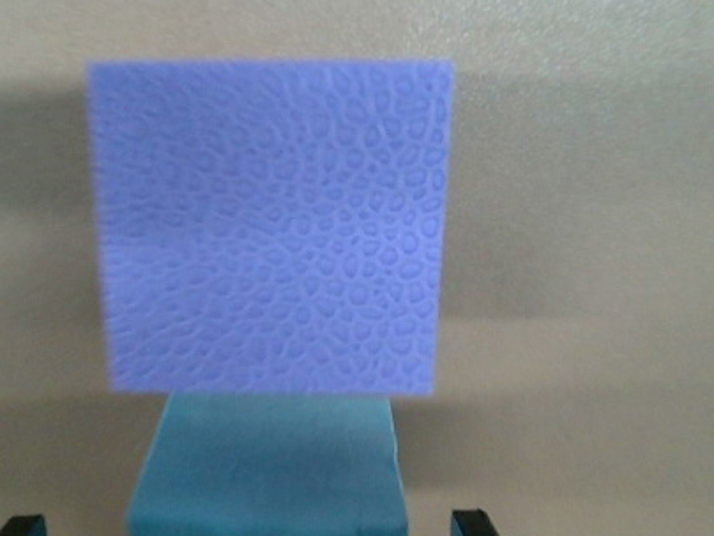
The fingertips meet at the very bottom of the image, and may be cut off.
**Is the blue block at [269, 531] less than 7.8 cm from the gripper's fingertips?**
yes

**For the purple block at [269, 191], what's the left/right correction for the gripper in centimeters?**
right by 0.6 cm

**What's the depth of the purple block at [269, 191] in this frame in centimeters?**
11.4 cm

